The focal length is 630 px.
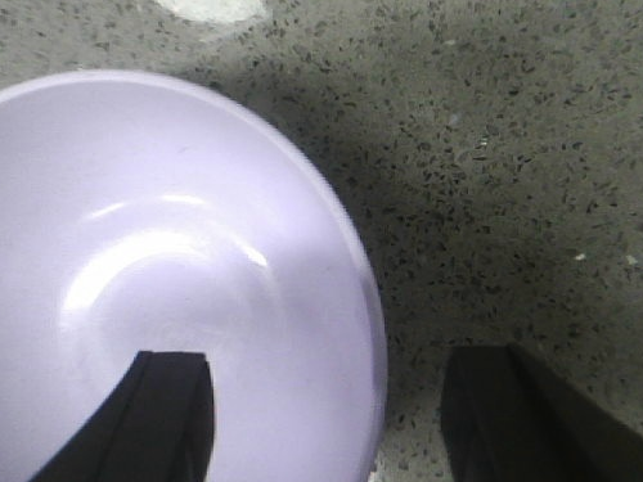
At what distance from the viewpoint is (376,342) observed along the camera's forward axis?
0.470 feet

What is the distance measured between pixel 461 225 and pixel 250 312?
69 millimetres

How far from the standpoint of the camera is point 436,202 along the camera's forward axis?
197 millimetres

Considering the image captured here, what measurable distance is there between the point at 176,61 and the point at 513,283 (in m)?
0.129

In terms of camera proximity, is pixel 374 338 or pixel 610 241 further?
pixel 610 241

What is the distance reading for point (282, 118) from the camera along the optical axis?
204 mm

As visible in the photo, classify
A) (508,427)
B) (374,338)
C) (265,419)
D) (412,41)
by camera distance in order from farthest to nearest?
1. (412,41)
2. (265,419)
3. (374,338)
4. (508,427)

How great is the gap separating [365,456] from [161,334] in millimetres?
77

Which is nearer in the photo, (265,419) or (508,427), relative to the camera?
(508,427)

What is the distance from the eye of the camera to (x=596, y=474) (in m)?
0.073

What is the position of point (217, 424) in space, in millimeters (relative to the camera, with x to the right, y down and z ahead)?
(-30, 53, 184)

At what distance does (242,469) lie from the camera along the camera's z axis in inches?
6.90

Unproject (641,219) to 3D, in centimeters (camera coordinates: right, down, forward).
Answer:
(9.4, -0.7, 18.8)

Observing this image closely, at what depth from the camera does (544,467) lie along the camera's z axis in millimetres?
80

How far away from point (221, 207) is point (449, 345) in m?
0.080

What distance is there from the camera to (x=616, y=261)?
7.43 inches

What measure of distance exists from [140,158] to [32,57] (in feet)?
0.245

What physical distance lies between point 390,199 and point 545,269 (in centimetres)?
5.1

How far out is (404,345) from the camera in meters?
0.195

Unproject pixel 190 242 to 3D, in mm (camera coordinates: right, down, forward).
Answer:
(-39, 0, 189)

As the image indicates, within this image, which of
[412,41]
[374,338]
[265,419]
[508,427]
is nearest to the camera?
[508,427]

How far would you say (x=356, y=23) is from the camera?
0.203m

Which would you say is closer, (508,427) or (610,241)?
(508,427)
